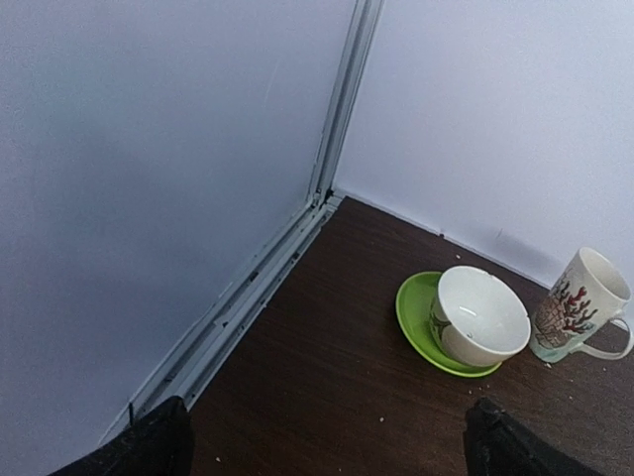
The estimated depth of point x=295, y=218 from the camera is 0.504 m.
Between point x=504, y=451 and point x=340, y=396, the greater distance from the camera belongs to point x=340, y=396.
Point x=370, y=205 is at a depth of 0.573 m.
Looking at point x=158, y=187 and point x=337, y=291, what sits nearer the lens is point x=158, y=187.
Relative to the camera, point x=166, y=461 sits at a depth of 0.076 m.
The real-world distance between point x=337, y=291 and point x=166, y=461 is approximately 0.311 m.
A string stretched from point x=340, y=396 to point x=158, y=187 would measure 0.229 m.
